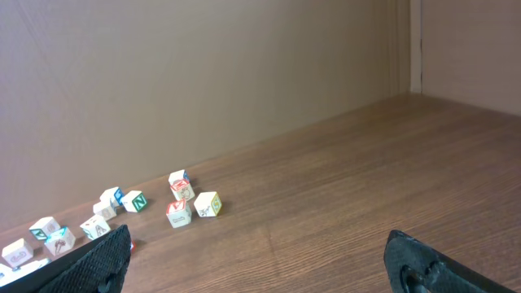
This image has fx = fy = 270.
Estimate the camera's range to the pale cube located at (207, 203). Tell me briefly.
Close to 42.4 centimeters.

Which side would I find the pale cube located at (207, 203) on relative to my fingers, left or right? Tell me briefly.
Left, as far as I can tell.

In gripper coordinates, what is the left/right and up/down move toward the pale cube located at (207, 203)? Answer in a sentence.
It's 8.3 centimeters to the left and 18.9 centimeters down.

